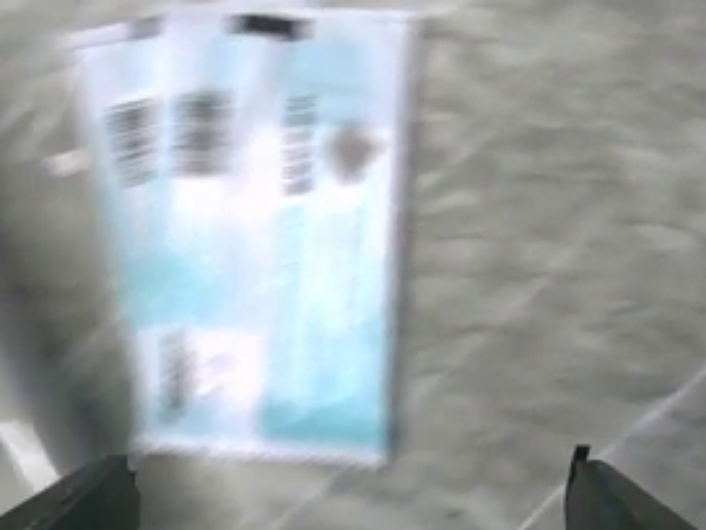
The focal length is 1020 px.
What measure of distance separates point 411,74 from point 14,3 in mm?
98

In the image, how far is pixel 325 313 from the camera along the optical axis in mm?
237

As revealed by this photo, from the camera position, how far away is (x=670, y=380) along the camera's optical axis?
230 millimetres

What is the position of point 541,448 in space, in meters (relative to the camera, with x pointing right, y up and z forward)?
(0.044, -0.043, 0.235)

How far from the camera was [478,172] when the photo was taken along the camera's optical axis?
0.236 meters

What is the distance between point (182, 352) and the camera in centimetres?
24.4

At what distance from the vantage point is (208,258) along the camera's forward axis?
0.242 meters

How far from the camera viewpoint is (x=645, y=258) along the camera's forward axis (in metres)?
0.231

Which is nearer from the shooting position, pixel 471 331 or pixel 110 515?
pixel 110 515

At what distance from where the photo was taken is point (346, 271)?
0.775 ft

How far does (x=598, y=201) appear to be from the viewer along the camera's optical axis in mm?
233

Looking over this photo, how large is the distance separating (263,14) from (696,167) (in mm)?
104

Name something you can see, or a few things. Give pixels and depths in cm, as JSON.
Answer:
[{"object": "blue packets", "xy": [273, 232], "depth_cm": 23.9}]

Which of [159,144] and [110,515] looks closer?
[110,515]

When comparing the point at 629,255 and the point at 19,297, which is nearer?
the point at 629,255

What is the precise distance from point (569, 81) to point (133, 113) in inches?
3.99

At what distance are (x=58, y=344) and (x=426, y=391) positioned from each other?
91mm

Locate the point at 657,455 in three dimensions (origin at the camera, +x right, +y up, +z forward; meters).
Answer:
(0.070, -0.044, 0.231)
